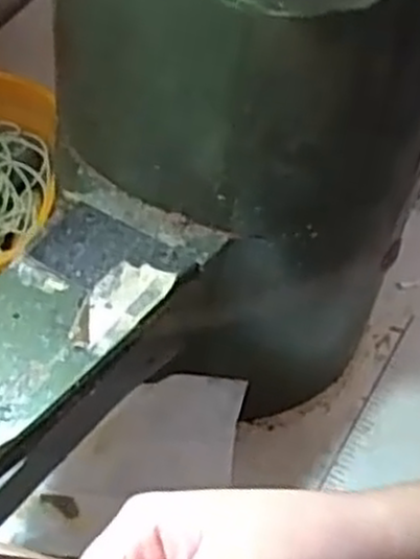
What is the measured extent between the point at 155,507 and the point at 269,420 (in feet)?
0.875

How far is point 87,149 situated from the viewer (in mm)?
435

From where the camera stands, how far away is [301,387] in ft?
1.902

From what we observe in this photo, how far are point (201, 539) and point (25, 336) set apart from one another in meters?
0.131

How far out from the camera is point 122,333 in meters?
0.379

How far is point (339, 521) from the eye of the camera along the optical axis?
307 millimetres

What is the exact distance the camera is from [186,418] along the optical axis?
51.8cm

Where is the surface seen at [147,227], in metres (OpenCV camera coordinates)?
(-0.032, -0.026, 0.420)

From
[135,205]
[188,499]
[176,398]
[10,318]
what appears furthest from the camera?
[176,398]

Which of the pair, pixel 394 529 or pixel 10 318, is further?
pixel 10 318

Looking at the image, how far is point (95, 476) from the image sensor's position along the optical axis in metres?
0.510

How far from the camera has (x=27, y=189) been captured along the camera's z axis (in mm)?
607

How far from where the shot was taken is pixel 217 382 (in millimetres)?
519

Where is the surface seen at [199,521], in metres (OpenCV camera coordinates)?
(-0.004, 0.089, 0.300)

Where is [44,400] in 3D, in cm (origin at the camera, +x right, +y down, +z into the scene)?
(-7.2, 5.3, 35.4)

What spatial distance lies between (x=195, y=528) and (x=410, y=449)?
0.300 meters

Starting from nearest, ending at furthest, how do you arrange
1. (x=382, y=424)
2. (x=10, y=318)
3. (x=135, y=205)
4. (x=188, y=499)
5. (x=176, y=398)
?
1. (x=188, y=499)
2. (x=10, y=318)
3. (x=135, y=205)
4. (x=176, y=398)
5. (x=382, y=424)

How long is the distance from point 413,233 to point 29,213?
299 mm

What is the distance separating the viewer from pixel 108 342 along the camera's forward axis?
14.80 inches

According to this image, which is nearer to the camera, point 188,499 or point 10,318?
point 188,499

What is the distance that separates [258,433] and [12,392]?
24.3 cm

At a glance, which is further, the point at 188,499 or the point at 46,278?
the point at 46,278

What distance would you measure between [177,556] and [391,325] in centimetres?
36.7
